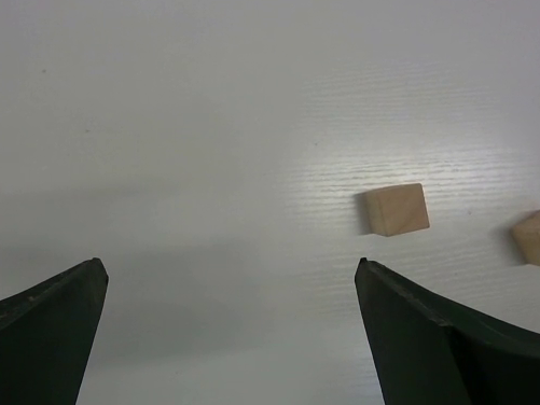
Operator: Current distance from fingertips to the small light tan wooden cube located at (398, 211), in meters? Just the number.
Robot: 0.159
